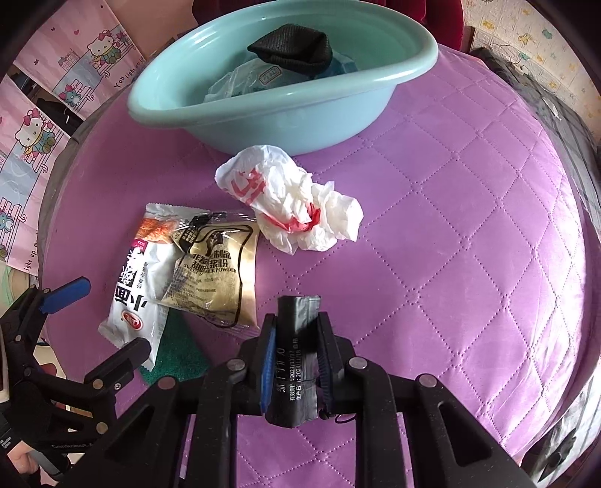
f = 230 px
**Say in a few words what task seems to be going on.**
Clearing packets and wrappers into a basin

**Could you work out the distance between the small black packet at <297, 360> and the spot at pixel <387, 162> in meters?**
0.162 m

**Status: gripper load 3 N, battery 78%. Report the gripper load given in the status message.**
3 N

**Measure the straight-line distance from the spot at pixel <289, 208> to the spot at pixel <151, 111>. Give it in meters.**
0.108 m

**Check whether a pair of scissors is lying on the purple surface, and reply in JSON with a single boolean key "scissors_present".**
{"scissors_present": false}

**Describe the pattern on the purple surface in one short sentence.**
It has a quilted diamond pattern made by stitched lines.

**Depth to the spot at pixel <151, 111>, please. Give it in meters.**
0.098 m

